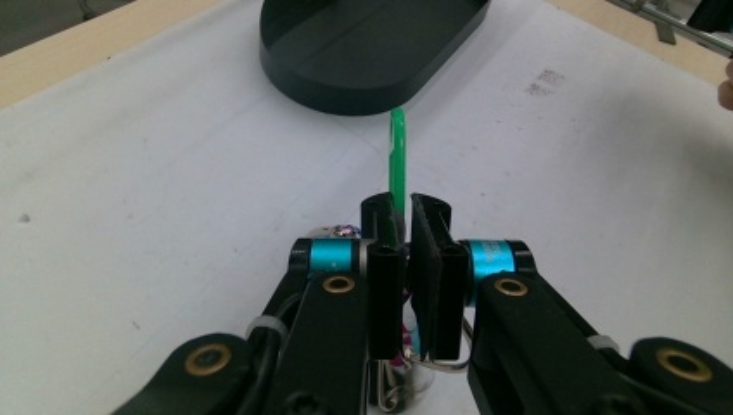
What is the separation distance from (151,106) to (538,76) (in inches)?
13.61

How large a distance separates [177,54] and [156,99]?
54mm

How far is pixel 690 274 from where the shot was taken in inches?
10.61

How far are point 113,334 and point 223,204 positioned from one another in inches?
3.73

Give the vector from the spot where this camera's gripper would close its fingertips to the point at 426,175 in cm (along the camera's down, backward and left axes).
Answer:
(-3.2, -17.0, -3.5)

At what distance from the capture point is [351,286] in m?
0.068

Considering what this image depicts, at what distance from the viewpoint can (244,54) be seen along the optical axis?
32.6 cm

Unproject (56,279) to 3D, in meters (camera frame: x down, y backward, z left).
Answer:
(0.040, -0.211, 0.176)

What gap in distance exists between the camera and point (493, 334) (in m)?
0.064

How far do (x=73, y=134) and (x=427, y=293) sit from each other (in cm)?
29.1

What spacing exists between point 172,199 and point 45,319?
0.091 meters

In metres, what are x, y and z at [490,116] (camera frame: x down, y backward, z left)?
(-0.079, -0.327, -0.107)

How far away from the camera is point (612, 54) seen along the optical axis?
1.325ft

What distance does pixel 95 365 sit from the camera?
191 millimetres

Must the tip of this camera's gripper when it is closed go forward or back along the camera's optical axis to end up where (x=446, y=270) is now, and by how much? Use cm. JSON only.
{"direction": "back", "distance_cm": 3.6}

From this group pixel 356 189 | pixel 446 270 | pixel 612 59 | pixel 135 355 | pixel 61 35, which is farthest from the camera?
pixel 612 59

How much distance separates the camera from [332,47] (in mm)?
344

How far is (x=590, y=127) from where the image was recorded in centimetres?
33.7

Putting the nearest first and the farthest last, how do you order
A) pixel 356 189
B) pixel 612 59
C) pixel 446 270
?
1. pixel 446 270
2. pixel 356 189
3. pixel 612 59

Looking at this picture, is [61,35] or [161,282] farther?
[61,35]

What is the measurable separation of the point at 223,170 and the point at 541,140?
0.258 metres

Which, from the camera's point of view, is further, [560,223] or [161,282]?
[560,223]

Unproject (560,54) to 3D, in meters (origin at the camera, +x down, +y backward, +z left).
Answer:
(-0.161, -0.390, -0.203)

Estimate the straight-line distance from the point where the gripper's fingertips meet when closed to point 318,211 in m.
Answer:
0.148

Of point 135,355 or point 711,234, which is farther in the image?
point 711,234

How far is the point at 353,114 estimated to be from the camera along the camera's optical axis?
0.303m

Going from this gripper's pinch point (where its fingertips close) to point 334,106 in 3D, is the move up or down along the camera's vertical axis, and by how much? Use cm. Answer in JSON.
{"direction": "up", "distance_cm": 8.7}
